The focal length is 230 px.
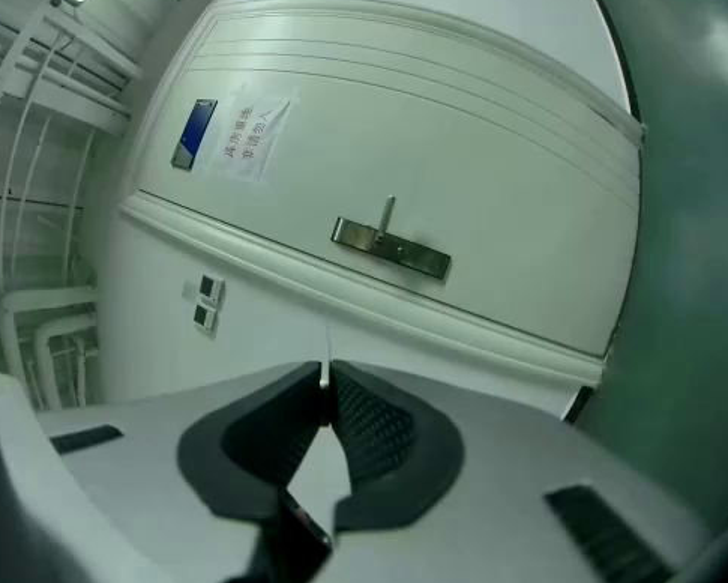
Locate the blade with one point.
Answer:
[323, 379]

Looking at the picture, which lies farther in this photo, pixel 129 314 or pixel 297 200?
pixel 129 314

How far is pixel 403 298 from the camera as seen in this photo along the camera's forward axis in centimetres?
62.8

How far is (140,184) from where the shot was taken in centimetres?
56.3

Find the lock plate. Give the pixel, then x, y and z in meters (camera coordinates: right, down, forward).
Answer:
(394, 250), at (0.081, -0.108, 0.596)

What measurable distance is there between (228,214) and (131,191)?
1.784 ft

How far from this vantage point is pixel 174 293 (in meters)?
0.639

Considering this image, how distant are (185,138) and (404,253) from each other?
853 mm

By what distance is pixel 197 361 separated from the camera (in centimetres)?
68.5

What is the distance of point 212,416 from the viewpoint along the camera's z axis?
0.167 ft

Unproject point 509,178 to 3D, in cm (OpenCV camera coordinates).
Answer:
(43.6, -30.8, 56.2)

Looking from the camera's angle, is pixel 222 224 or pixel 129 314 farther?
pixel 129 314

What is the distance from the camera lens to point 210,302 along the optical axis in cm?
63.6

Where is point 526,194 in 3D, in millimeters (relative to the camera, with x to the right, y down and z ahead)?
(489, -262, 570)

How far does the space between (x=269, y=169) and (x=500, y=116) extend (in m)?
0.730

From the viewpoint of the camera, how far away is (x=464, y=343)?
0.630 meters

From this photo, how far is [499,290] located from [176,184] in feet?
3.630

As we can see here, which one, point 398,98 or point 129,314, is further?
point 129,314

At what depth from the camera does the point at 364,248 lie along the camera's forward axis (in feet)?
1.957
